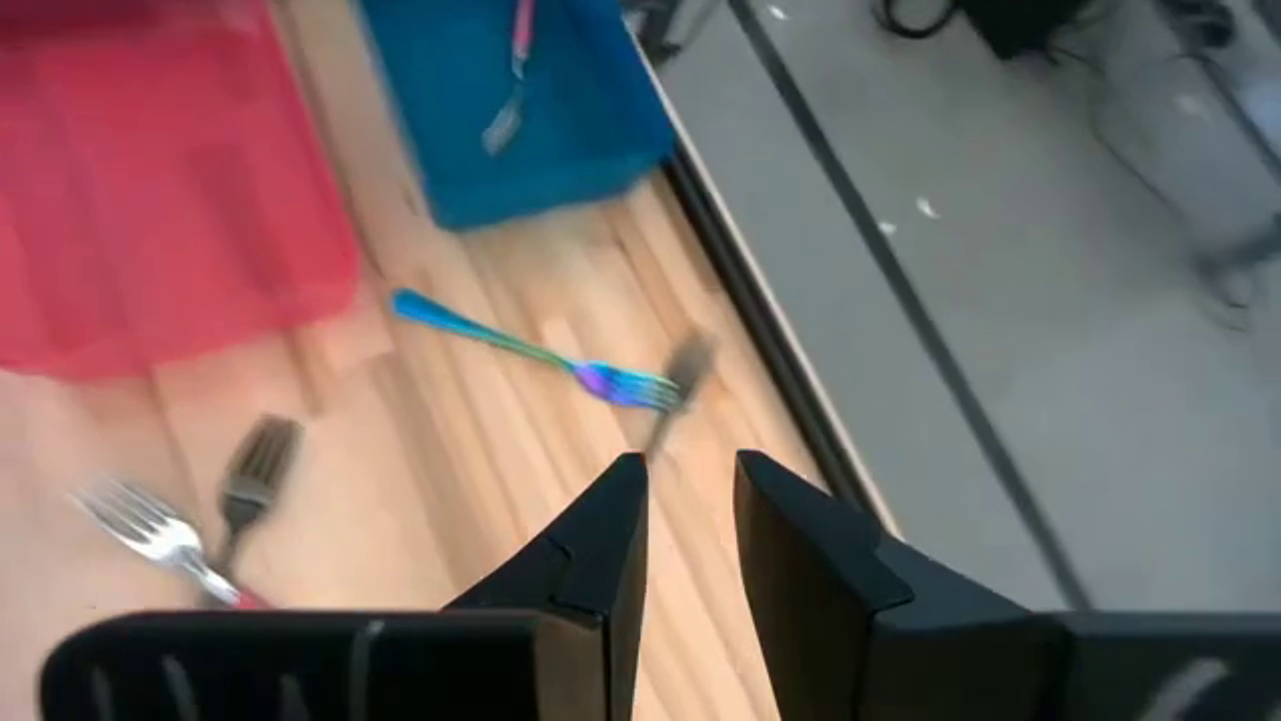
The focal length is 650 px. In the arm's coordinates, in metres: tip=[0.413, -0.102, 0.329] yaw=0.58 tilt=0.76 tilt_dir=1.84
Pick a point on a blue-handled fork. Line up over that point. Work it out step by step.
Blue-handled fork: at (531, 349)
Where the gripper would land: (502, 570)
Offset right in the picture ≈ 0.009 m
Offset up in the picture ≈ 0.149 m
Picture right, in the arm's axes = (cos(yaw), sin(yaw)) = (cos(0.58), sin(0.58)) = (0.836, 0.548)
Picture up, in the arm's axes = (-sin(yaw), cos(yaw)) = (-0.548, 0.836)
Move = offset right * picture right + offset up * picture up = 0.009 * (0.836, 0.548) + 0.149 * (-0.548, 0.836) = (-0.074, 0.129) m
Target = tip + move = (0.413, -0.102) + (-0.074, 0.129) = (0.339, 0.027) m
Distance to move = sqrt((-0.074)^2 + 0.129^2) = 0.149 m
Lined up before moving (within 0.02 m)? 0.149 >= 0.02, so no
